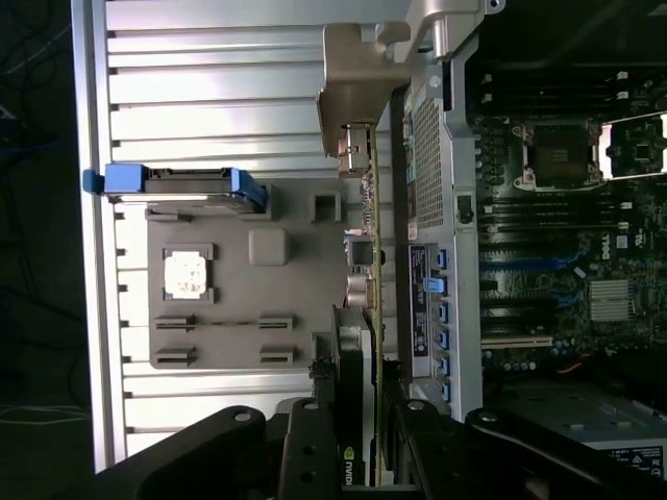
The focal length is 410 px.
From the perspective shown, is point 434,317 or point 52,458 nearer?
point 434,317

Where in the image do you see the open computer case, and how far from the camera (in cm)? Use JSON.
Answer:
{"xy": [459, 207], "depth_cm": 28.7}

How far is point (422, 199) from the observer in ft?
1.23

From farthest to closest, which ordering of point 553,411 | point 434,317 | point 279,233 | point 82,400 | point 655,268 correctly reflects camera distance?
1. point 82,400
2. point 655,268
3. point 434,317
4. point 553,411
5. point 279,233

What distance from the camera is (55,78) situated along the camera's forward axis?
49.86 inches

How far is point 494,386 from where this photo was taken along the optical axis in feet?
1.23

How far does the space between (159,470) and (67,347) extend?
1458mm

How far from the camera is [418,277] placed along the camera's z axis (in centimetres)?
44.0

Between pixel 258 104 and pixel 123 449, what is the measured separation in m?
0.41

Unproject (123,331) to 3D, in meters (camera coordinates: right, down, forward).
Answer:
(-0.233, 0.085, 0.454)

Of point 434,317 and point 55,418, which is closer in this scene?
point 434,317

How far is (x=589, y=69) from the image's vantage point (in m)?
0.43

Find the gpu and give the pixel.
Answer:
[367,259]

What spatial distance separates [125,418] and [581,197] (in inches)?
21.98

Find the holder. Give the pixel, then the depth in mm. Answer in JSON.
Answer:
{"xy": [249, 313], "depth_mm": 449}

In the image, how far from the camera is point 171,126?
17.76 inches

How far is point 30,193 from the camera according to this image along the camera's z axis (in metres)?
1.26

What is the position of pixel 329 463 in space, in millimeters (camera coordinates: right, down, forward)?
(0, 40, 79)

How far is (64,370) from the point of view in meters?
1.28

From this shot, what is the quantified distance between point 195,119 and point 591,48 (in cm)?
41.0
